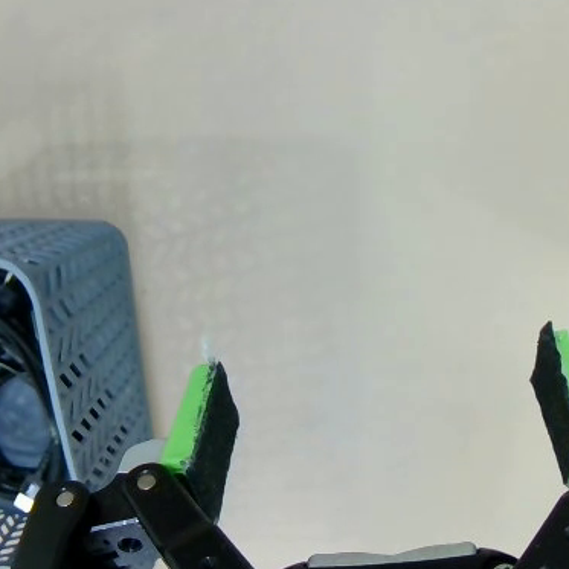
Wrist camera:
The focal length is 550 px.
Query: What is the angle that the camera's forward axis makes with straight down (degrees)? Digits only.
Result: 20
